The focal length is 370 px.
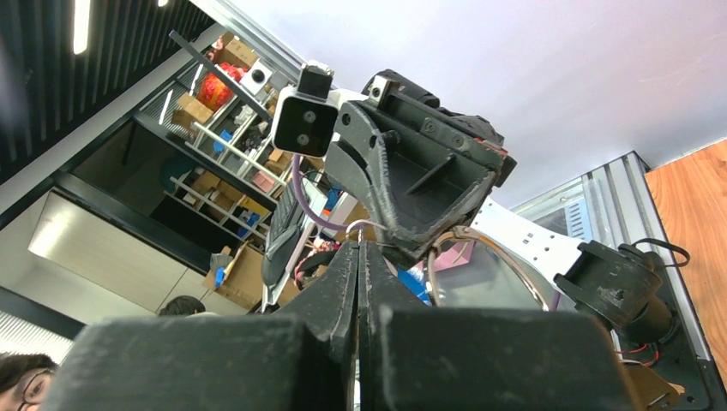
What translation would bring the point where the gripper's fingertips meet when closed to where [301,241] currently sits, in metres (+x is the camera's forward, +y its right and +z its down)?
(0.377, -0.077, 0.037)

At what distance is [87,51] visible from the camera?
3291 millimetres

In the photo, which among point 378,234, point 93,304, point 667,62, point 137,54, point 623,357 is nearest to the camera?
point 378,234

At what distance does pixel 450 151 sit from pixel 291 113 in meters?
0.117

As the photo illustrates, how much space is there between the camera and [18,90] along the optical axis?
285.8 cm

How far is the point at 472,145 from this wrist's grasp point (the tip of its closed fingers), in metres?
0.097

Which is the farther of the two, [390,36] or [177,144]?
[177,144]

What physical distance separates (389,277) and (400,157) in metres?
0.122

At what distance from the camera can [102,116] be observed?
3.882 meters

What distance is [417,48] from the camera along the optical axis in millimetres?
608

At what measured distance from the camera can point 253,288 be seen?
12.412ft

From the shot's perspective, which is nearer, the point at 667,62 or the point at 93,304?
the point at 667,62

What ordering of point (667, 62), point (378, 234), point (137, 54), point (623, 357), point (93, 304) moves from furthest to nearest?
point (137, 54) > point (93, 304) > point (667, 62) > point (623, 357) > point (378, 234)

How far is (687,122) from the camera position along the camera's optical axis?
0.564 m

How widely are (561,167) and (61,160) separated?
4.361 m

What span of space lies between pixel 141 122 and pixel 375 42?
14.202ft

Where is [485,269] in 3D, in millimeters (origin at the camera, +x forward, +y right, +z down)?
(755, 259, 136)

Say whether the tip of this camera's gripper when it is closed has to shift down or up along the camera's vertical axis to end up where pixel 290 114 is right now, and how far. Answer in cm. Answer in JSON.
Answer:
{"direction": "up", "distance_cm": 8.0}

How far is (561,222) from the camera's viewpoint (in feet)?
2.184

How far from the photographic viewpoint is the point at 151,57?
169.67 inches

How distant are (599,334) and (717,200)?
0.626m

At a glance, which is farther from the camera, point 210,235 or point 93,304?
point 210,235

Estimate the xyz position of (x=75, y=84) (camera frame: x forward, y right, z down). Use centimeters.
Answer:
(339.5, -264.8, -111.2)

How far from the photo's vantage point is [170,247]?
3889 millimetres

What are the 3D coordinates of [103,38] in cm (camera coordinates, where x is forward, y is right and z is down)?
(339.7, -239.2, -153.6)

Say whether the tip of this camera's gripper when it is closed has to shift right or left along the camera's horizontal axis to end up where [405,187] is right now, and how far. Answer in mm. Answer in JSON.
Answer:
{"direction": "right", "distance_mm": 28}

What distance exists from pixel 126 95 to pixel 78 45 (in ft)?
3.512
